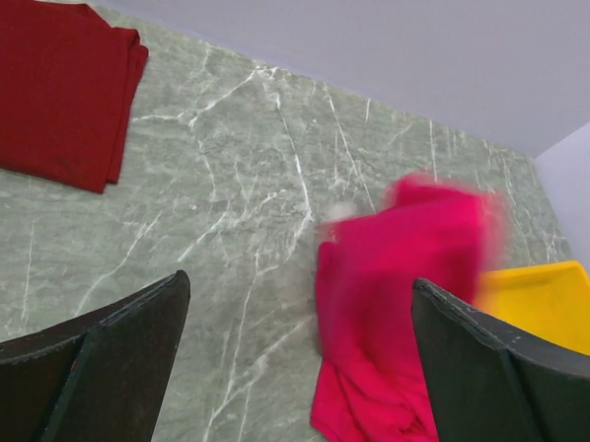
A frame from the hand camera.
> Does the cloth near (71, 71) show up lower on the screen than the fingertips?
no
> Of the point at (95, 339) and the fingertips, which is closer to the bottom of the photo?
the point at (95, 339)
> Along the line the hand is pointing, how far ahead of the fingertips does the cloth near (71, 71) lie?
30.0 cm
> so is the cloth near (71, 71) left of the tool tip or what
yes
